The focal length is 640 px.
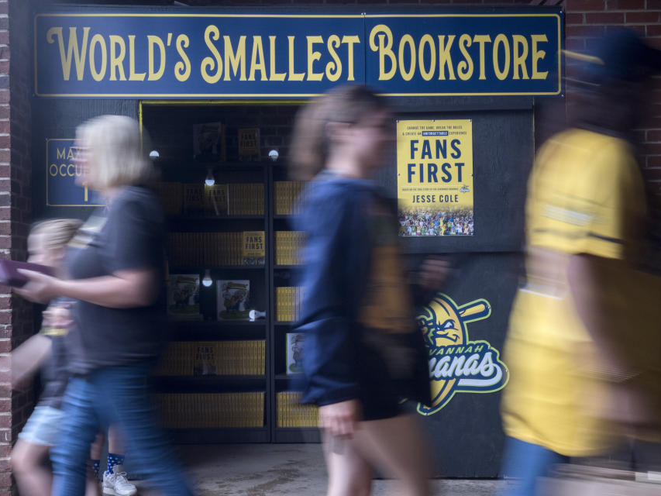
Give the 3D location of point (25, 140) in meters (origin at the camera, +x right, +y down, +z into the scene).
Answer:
(-1.96, -0.69, 4.06)

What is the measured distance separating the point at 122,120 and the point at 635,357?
1.77 m

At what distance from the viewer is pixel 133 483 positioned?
14.3 ft

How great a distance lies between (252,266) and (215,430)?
1.48 meters

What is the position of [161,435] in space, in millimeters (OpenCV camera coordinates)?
(-554, 616, 2088)

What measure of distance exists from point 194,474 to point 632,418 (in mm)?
3826

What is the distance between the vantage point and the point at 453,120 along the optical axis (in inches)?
169

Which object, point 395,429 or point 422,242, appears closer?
point 395,429

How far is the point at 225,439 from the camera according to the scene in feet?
18.4

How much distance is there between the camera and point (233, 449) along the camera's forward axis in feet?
17.7

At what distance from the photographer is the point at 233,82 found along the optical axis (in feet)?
13.9

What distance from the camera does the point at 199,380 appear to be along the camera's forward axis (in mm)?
5780

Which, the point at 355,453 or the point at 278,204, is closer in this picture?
the point at 355,453

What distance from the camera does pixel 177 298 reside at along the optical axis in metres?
5.89

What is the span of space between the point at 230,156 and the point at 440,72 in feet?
7.82

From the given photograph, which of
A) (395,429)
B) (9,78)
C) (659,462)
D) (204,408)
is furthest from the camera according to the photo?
(204,408)

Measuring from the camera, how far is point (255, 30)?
4225 millimetres

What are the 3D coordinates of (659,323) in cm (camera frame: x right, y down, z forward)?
(83, 19, 163)

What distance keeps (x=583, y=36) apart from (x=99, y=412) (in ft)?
12.2

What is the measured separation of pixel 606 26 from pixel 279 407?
3.91 metres

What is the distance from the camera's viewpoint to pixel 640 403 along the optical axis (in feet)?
5.12

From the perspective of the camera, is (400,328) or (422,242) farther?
(422,242)

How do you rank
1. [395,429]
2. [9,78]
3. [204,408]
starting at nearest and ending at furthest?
1. [395,429]
2. [9,78]
3. [204,408]
